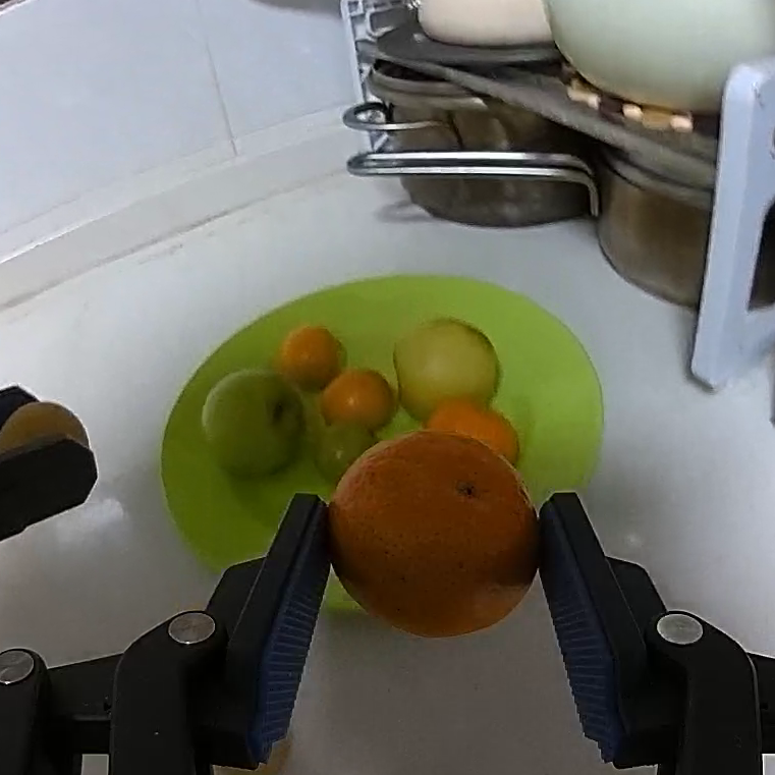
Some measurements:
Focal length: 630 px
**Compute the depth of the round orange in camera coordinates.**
4.1 in

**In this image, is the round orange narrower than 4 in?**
Yes

